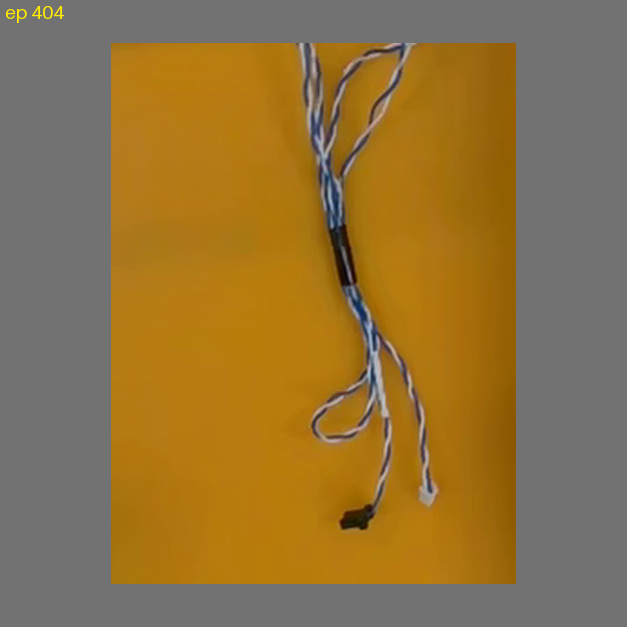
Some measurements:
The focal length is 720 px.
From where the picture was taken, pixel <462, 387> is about 245 mm away.
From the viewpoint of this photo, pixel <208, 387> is 245 mm away.
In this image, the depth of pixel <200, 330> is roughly 241 mm.
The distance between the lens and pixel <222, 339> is 242 mm.
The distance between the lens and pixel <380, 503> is 253 mm.
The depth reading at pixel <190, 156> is 230 mm.
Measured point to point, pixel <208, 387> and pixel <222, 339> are 17 mm apart.
